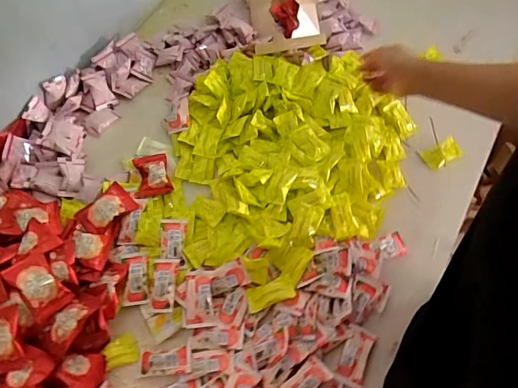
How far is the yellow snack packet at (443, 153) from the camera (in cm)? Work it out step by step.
Edges: (424, 163), (458, 144)
Physical size ≈ 6.4 cm
Size in the image = √((458 − 424)² + (163 − 144)²) = 39 px
Focal length ≈ 430 px
Depth = focal length × physical size ÷ size in the image = 430 × 6.4 ÷ 39 = 70.6 cm
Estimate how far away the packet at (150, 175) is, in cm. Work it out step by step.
Edges: (148, 155), (155, 196)
Physical size ≈ 6.7 cm
Size in the image = √((155 − 148)² + (196 − 155)²) = 42 px
Depth = focal length × physical size ÷ size in the image = 430 × 6.7 ÷ 42 = 68.6 cm
